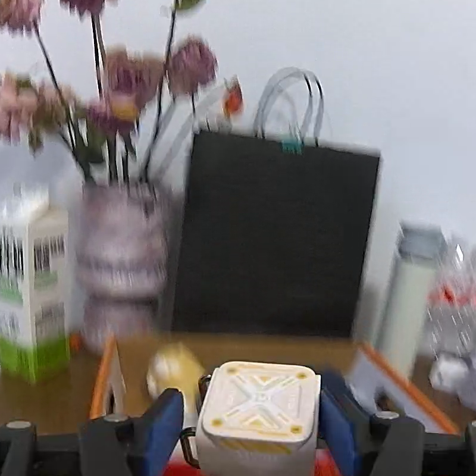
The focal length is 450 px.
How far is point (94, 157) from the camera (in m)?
0.522
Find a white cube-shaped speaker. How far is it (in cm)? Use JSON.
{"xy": [258, 428], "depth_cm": 13.4}
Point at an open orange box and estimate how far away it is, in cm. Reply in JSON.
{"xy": [407, 390], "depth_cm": 47.0}
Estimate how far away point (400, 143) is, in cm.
67.5
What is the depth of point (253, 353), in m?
0.548
